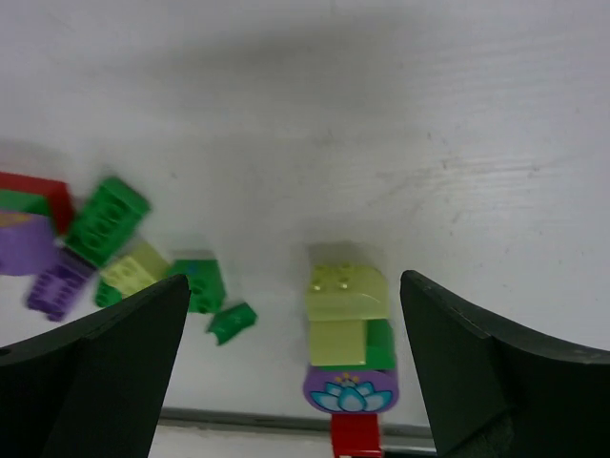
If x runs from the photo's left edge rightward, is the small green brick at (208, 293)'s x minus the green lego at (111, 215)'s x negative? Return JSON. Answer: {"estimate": "no"}
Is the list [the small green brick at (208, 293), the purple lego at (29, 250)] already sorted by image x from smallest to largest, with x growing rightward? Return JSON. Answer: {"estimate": "no"}
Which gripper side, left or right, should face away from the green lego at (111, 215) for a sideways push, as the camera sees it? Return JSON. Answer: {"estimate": "right"}
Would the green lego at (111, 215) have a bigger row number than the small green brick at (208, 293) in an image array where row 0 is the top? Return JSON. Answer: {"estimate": "no"}
